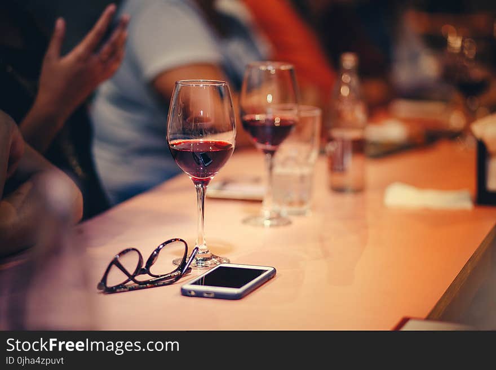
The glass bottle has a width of 0.05 m.
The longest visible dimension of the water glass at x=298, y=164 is 0.15 m.
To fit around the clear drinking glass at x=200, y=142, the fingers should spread 0.07 m.
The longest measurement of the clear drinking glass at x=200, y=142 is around 0.21 m.
